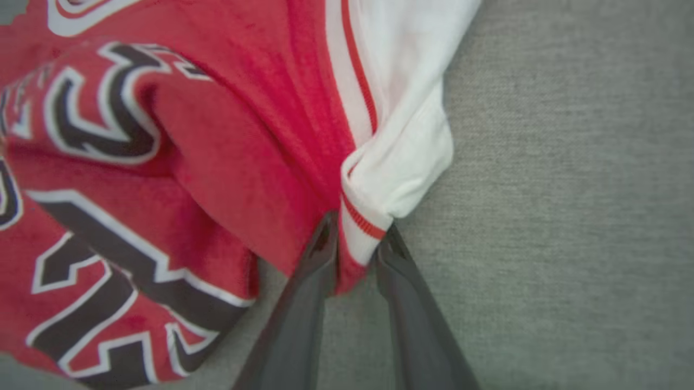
the spot at pixel (100, 291) distance from the spot at pixel (287, 117) (centimeters) ... 10.3
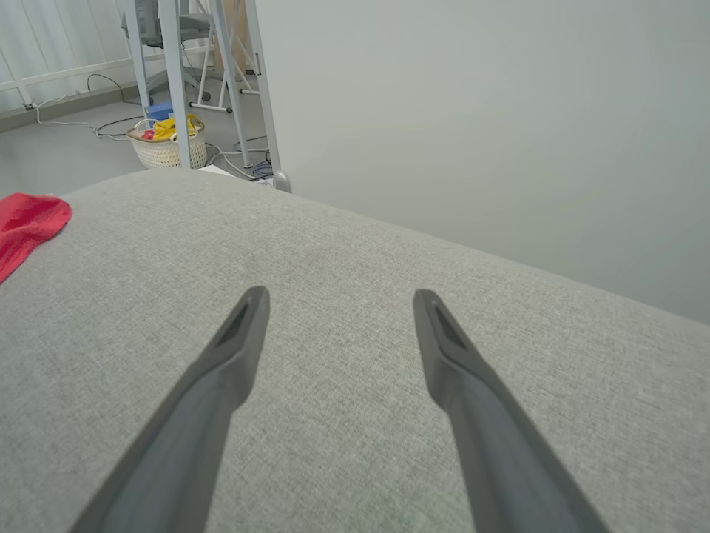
the spot at pixel (220, 158) distance from the spot at pixel (13, 501) (centimeters) ... 155.8
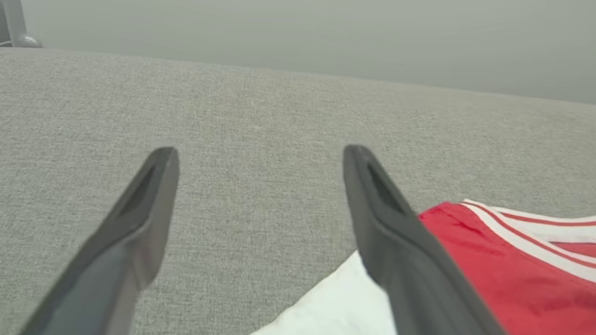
the spot at pixel (239, 170) distance from the spot at pixel (29, 165) (centimeters) ... 14.1
